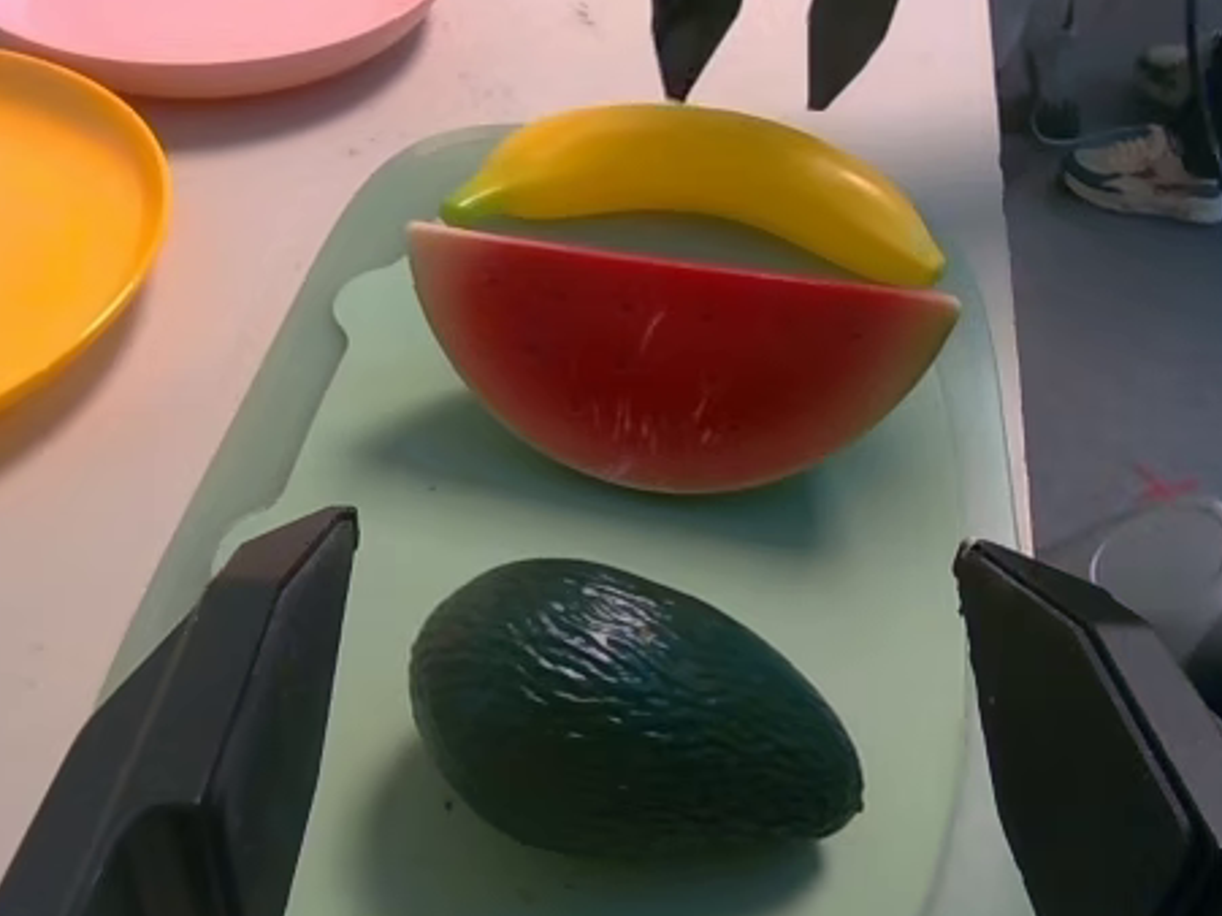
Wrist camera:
I'd like the distance from the camera to the yellow banana at pixel (746, 169). [cm] Roughly is fine. Format: JSON
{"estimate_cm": 35}
need width of the avocado at pixel (602, 716)
[cm] Roughly is fine. Format: JSON
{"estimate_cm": 5}
The avocado at pixel (602, 716) length, in cm? Roughly is fine. Format: JSON
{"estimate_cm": 7}
Give the depth of the watermelon at pixel (657, 372) relative to the camera. [cm] Roughly is fine. Format: JSON
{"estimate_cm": 23}
